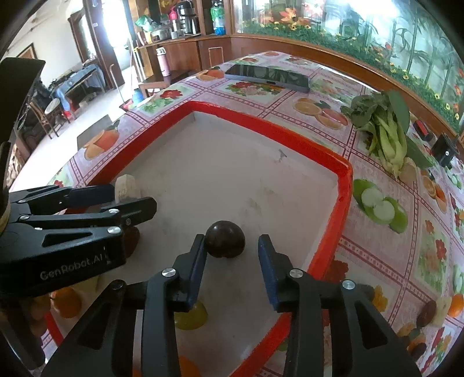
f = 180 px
The horizontal direction the phone must move in the image to reach the yellow-green fruit at (193, 317) is left.
camera-frame move from the dark round fruit at (225, 239) to the yellow-green fruit at (193, 317): 0.02 m to the left, 0.05 m down and 0.02 m back
Toward the phone, the dark round fruit at (225, 239) must move in the image in this vertical direction: up.
the phone is the destination; in depth from the camera, the yellow-green fruit at (193, 317) goes farther
